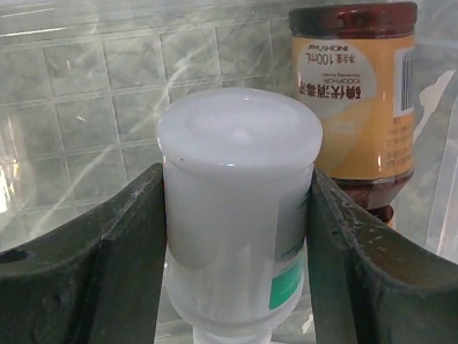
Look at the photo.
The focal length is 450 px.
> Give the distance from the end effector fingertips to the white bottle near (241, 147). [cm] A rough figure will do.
roughly 3 cm
